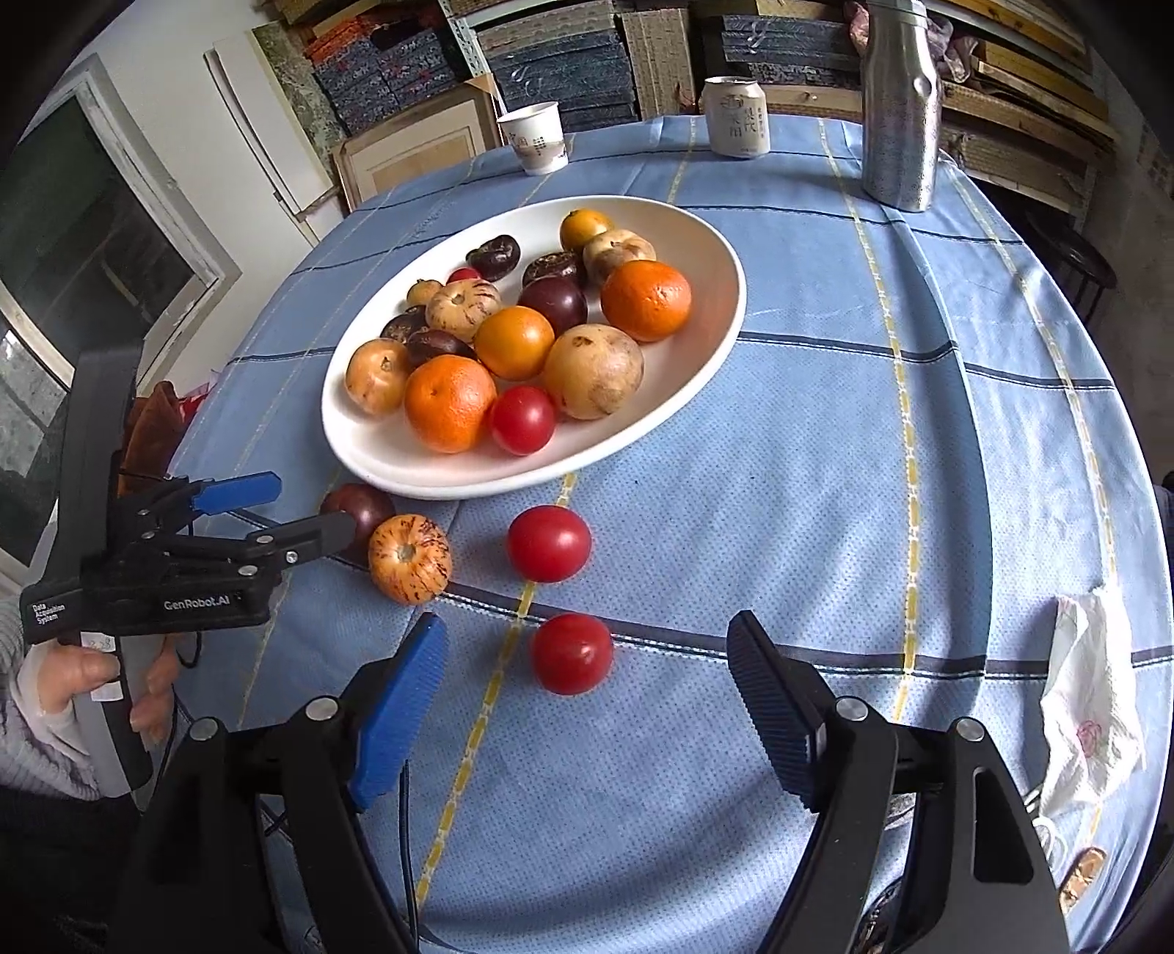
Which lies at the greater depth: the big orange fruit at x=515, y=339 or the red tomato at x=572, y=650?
The big orange fruit.
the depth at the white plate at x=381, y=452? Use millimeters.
226 mm.
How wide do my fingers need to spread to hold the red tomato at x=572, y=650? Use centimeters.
2.8 cm.
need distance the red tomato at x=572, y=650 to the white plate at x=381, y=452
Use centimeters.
15.4 cm.
